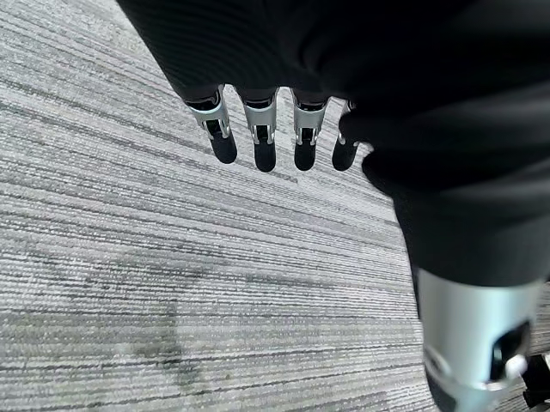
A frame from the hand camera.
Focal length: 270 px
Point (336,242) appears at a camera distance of 19.0 inches.
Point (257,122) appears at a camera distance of 6.0 inches.
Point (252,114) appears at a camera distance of 5.8 inches.
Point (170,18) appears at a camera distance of 2.6 inches.
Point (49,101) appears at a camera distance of 12.3 inches.
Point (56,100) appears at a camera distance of 12.5 inches.
